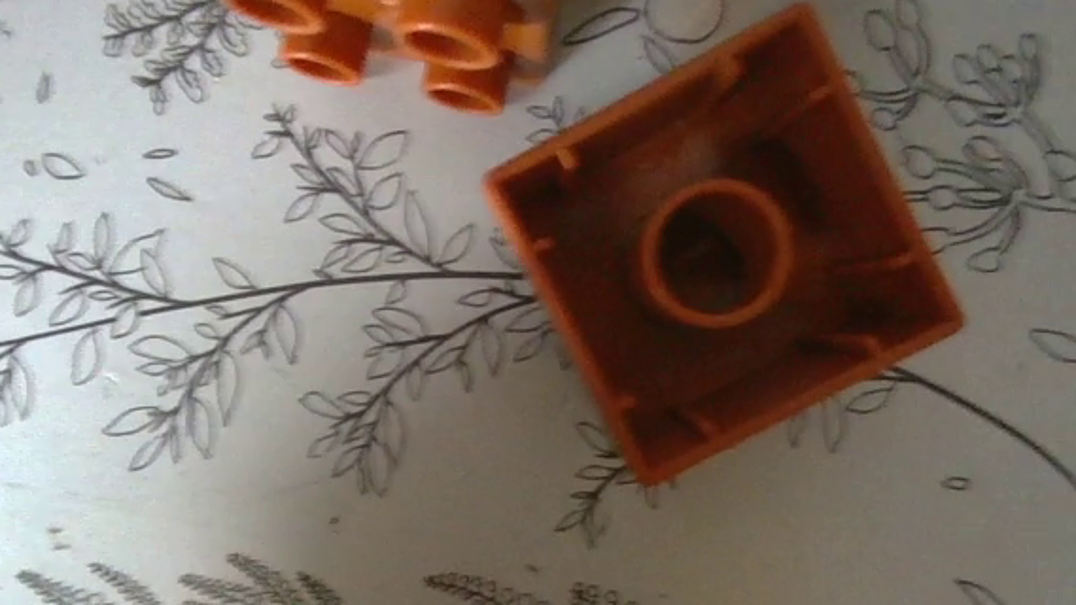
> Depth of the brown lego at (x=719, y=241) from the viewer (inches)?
3.2 in
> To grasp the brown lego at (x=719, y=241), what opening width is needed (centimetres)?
3.1 cm
